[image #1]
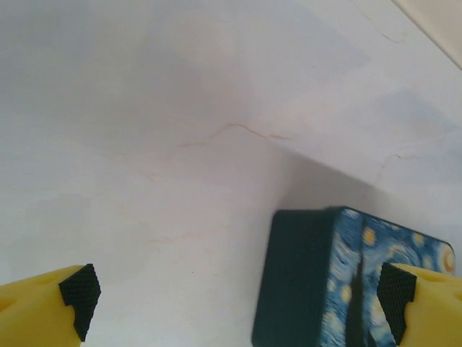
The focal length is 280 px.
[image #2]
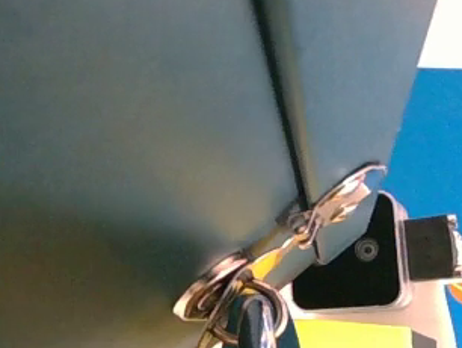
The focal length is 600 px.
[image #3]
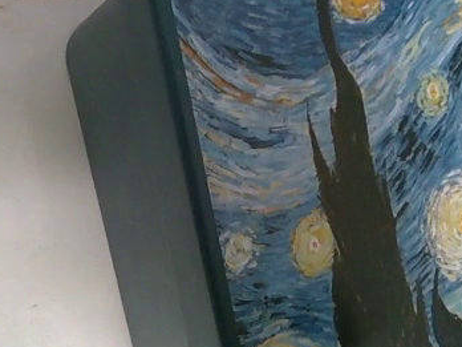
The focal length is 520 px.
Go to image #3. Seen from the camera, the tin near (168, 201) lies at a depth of 9.3 cm.
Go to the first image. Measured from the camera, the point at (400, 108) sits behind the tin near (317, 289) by 20.1 cm.
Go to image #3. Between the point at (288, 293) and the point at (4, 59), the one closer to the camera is the point at (288, 293).
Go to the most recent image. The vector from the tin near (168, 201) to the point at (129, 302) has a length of 6.2 cm.
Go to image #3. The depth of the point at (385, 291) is 10.3 cm.
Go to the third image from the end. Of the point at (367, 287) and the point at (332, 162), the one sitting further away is the point at (332, 162).
